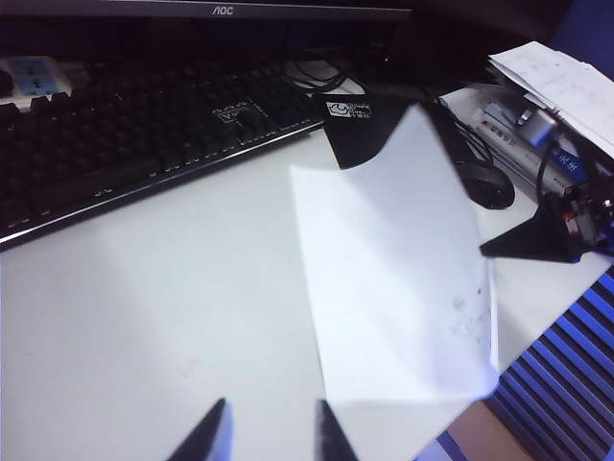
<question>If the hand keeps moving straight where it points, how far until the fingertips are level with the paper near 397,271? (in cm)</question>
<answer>32.3 cm.</answer>
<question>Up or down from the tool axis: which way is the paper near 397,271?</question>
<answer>Down.</answer>
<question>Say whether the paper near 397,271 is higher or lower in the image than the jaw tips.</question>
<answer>Higher.</answer>
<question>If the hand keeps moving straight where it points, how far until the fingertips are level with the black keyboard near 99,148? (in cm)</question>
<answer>32.7 cm.</answer>
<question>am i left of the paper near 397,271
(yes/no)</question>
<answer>Yes.</answer>
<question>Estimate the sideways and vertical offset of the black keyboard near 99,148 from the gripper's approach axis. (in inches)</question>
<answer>7.7 in left, 2.0 in down.</answer>
